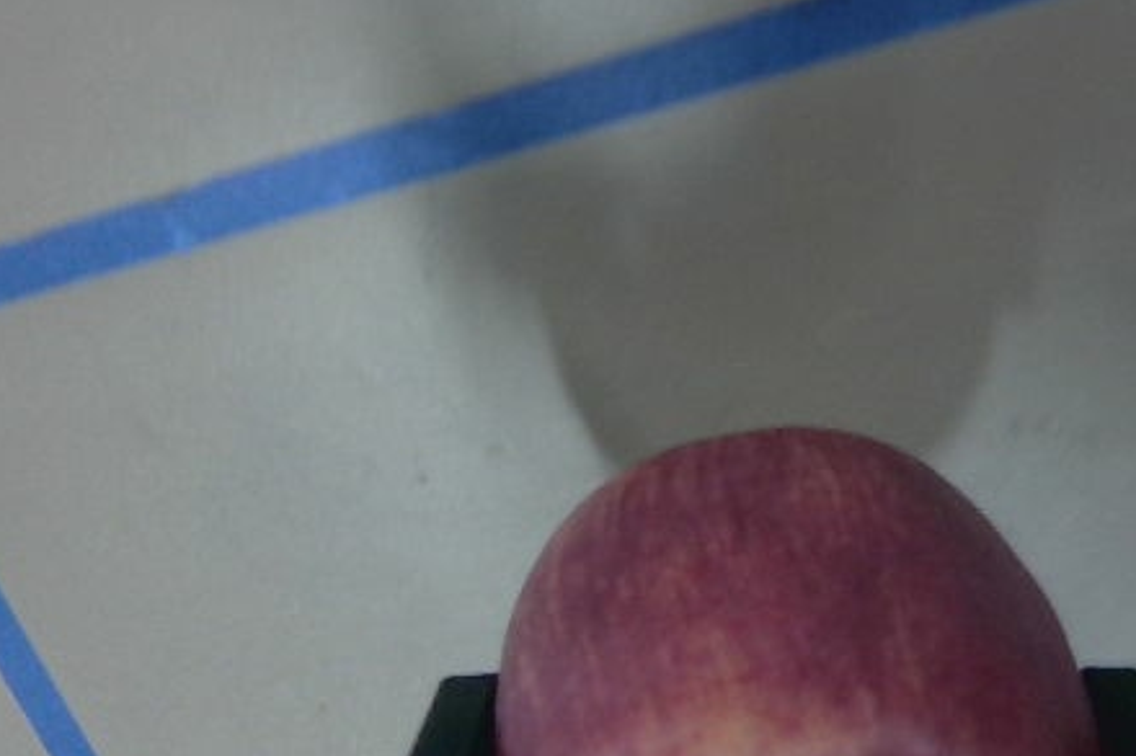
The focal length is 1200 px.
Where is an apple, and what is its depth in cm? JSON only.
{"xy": [786, 677], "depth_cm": 11.8}
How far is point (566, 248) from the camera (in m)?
0.194
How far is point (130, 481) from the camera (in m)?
0.215
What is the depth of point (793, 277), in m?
0.194
